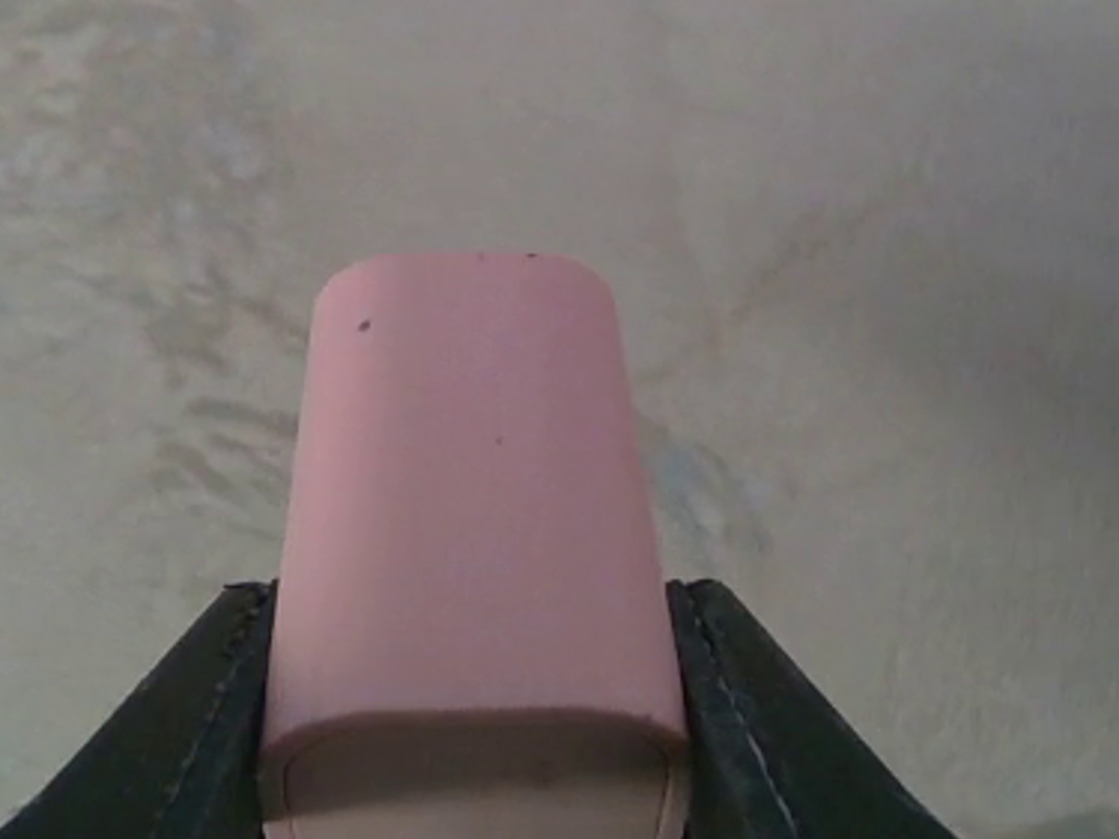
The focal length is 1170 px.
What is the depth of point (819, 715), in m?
0.071
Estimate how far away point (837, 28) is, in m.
0.197
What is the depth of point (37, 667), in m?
0.218
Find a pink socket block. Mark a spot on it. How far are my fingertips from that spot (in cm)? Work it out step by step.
Where the fingertips would meet: pixel (480, 654), depth ≈ 9.6 cm
Pink socket block: pixel (475, 759), depth ≈ 6.8 cm
Forward = object depth - fingertip depth = 6.8 - 9.6 = -2.8 cm
Right of the fingertips ≈ 0.0 cm
Down from the fingertips ≈ -0.3 cm
Total distance = sqrt(forward^2 + right^2 + down^2) = sqrt((-2.8)^2 + 0.0^2 + (-0.3)^2) = 2.8 cm
